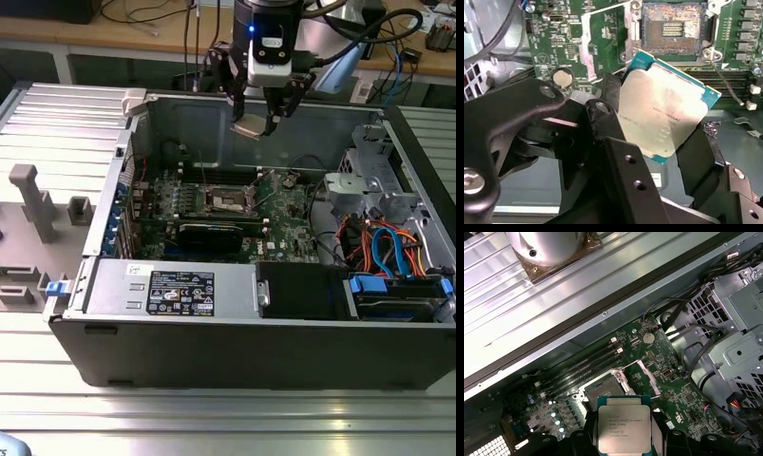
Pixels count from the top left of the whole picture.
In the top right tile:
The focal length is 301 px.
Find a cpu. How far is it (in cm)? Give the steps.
Position in the image: (663, 108)
Opposite edges: (619, 89), (693, 130)
Apparent size = √((693 - 619)² + (130 - 89)²) = 85 px
Real size ≈ 4.2 cm
Depth = focal length × real size / apparent size = 301 × 4.2 / 85 = 14.9 cm
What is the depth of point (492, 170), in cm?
6.6
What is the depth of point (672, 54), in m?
0.30
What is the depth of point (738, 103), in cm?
33.2
